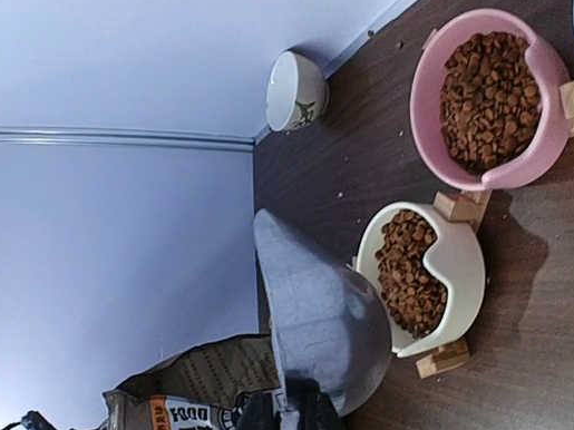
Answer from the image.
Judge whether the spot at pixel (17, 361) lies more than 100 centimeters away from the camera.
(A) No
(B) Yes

A

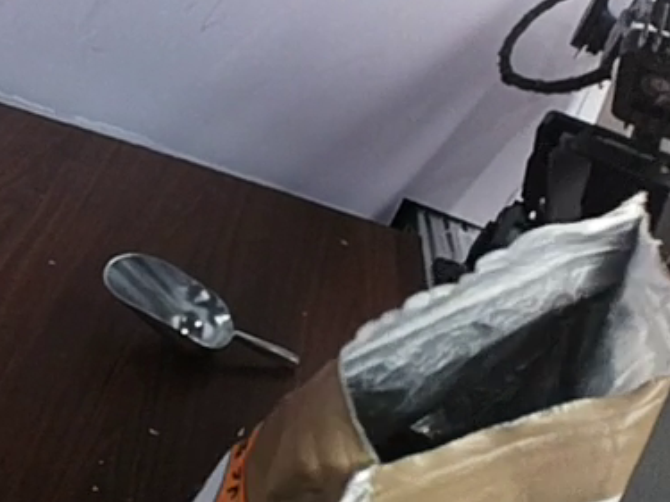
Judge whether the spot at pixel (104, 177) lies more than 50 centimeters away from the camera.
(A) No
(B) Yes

B

